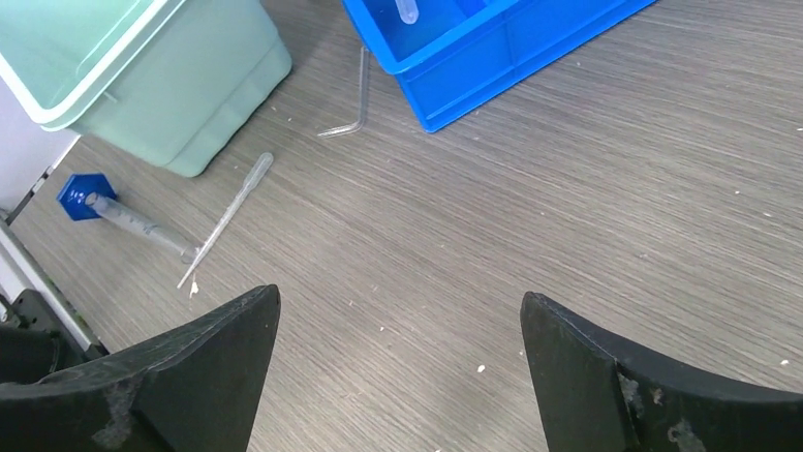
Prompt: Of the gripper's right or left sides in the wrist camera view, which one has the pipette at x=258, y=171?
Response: left

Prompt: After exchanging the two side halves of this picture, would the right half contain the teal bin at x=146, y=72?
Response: yes

